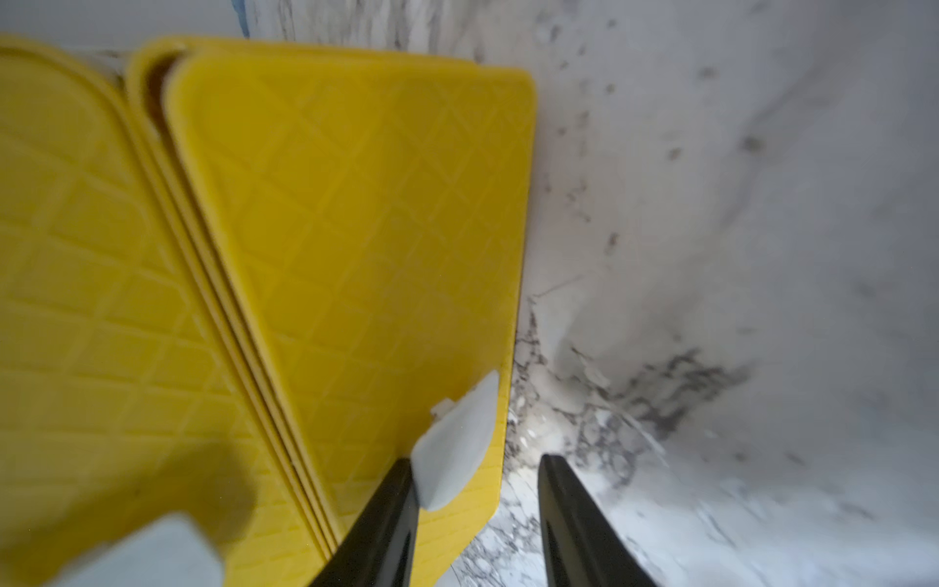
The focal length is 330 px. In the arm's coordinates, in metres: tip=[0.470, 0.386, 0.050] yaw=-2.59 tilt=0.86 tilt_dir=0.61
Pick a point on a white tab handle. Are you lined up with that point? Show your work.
White tab handle: pixel (457, 448)
Going straight down, the gripper lands at: (557, 405)
Offset right in the picture ≈ -0.009 m
Offset up in the picture ≈ 0.003 m
Picture right, in the arm's axes = (cos(yaw), sin(yaw)) = (cos(-2.59), sin(-2.59)) = (-0.852, -0.524)
Picture up, in the arm's axes = (-sin(yaw), cos(yaw)) = (0.524, -0.852)
Move = offset right × picture right + offset up × picture up = -0.009 × (-0.852, -0.524) + 0.003 × (0.524, -0.852) = (0.009, 0.002) m
Goal = tip + move = (0.470, 0.386) + (0.009, 0.002) = (0.479, 0.388) m
Length of the move = √(0.009² + 0.002²) = 0.009 m
Lined up (within 0.02 m)? 0.009 < 0.02, so yes
